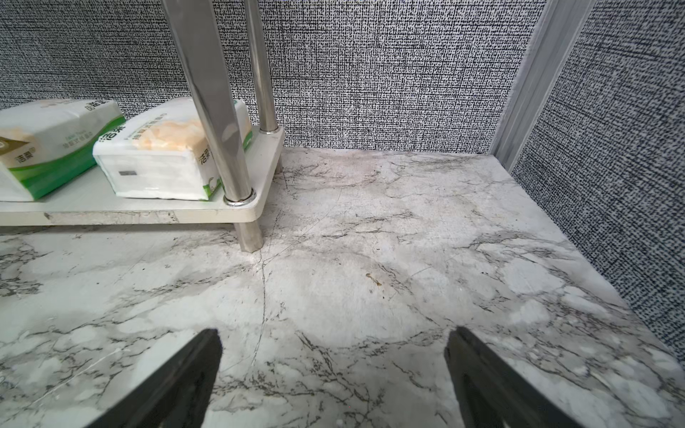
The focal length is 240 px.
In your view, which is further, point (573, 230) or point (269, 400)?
point (573, 230)

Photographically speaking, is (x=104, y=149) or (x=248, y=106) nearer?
(x=104, y=149)

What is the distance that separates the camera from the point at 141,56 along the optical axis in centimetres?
43.8

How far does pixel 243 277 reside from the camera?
0.244 meters

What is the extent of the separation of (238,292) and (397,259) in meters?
0.165

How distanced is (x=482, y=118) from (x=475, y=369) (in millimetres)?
479

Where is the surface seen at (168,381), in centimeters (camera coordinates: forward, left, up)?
(6.9, 4.8, -4.7)

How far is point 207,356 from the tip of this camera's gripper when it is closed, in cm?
4.8

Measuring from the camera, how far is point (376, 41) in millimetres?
399

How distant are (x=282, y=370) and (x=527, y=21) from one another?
54.4 centimetres

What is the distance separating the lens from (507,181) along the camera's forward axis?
377 mm

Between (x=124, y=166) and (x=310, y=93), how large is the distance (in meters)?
0.327

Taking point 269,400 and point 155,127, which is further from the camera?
point 155,127

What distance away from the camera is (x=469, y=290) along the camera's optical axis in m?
0.232

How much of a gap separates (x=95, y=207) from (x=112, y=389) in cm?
14.5

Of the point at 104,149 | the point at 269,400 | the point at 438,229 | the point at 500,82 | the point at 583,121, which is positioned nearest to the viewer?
the point at 269,400

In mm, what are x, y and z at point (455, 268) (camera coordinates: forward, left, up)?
(251, -128, -59)

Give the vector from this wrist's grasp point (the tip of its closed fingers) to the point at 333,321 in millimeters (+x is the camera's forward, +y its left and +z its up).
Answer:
(115, 0, -42)

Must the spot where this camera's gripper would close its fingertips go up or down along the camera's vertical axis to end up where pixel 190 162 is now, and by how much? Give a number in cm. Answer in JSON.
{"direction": "up", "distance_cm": 8.6}

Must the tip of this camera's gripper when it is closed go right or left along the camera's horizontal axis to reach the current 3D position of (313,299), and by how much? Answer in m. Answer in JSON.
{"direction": "left", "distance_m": 0.020}

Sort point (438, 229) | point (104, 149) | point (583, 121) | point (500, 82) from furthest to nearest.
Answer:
point (500, 82) → point (583, 121) → point (438, 229) → point (104, 149)

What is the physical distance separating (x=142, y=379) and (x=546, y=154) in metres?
0.556

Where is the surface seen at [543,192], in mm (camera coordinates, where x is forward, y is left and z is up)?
(383, -337, 23)

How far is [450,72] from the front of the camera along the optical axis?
41.4cm

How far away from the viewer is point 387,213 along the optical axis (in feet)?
1.050

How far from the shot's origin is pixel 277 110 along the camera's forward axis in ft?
1.545

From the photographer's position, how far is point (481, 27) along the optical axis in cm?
37.8
